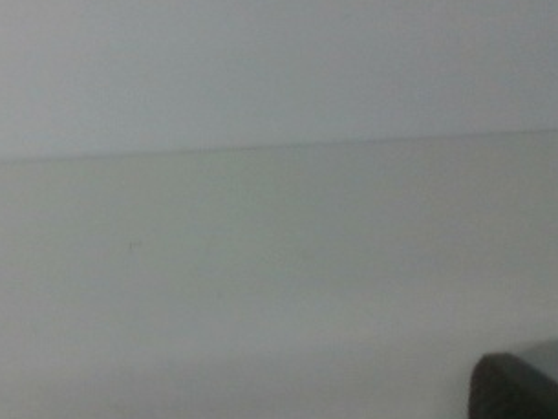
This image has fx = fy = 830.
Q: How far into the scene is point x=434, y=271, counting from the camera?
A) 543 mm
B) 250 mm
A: A)
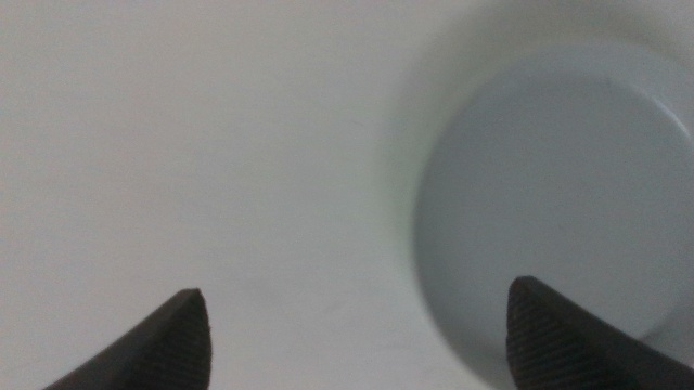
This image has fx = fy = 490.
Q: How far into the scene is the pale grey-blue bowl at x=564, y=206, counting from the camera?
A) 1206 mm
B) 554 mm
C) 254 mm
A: C)
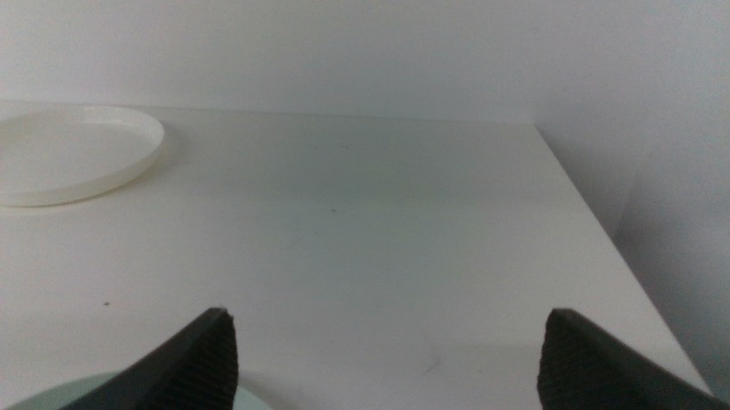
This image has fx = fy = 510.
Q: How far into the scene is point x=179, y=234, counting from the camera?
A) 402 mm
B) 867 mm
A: A)
